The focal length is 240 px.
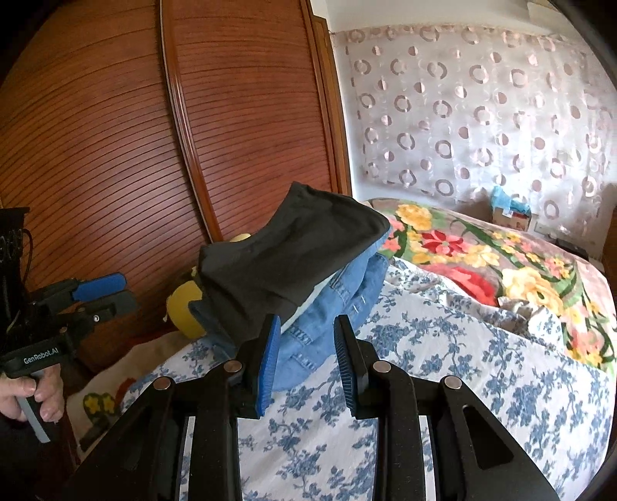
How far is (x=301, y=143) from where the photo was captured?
1071mm

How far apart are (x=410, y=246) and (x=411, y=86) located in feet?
4.670

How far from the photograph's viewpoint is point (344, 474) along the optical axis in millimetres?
189

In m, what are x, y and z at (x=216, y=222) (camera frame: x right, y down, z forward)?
(-0.315, -0.186, 0.888)

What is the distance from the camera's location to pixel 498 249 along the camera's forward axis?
791mm

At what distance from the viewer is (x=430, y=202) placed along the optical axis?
1.743 meters

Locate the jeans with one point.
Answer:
(339, 301)

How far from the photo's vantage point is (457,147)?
4.414 ft

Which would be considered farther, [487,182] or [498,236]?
[487,182]

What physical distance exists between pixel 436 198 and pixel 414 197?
200 mm

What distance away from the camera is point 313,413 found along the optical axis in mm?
255

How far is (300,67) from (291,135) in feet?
1.280

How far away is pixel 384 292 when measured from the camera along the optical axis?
39.4 centimetres

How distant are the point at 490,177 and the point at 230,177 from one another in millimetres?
1705

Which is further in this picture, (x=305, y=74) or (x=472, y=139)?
(x=472, y=139)

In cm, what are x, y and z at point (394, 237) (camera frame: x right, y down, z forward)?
(37.4, -13.4, 91.4)

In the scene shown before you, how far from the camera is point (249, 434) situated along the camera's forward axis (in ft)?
0.795

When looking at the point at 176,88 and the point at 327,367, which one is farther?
the point at 176,88
